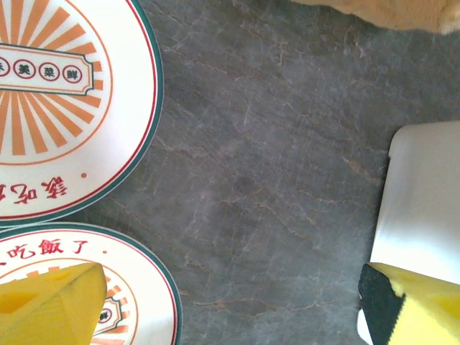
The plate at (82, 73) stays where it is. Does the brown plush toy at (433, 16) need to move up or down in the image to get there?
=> Down.
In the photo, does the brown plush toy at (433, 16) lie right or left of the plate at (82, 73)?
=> Right.
